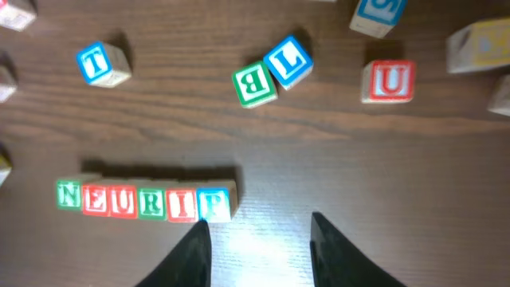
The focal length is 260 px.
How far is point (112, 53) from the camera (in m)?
0.246
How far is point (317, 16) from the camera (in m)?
0.229
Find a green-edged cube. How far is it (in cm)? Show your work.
Position in the image: (256, 88)
Endpoints: (247, 66), (261, 103)
Span in the image = sqrt((261 - 247)^2 + (103 - 66)^2) = 40 px
Real span: about 3.3 cm
Depth = focal length * real span / span in the image = 260 * 3.3 / 40 = 21.4 cm
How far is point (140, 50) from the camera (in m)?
0.261
